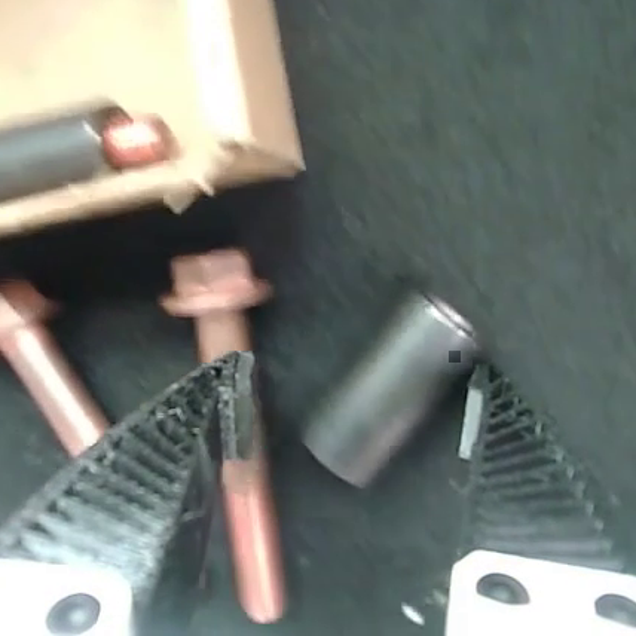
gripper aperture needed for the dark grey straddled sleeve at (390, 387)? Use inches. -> 0.6 inches
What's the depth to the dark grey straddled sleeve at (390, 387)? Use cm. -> 12.4 centimetres
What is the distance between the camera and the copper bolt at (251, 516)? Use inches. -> 5.1 inches
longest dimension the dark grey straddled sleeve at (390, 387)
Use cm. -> 3.8 centimetres
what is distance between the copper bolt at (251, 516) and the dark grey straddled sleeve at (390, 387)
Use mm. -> 37 millimetres
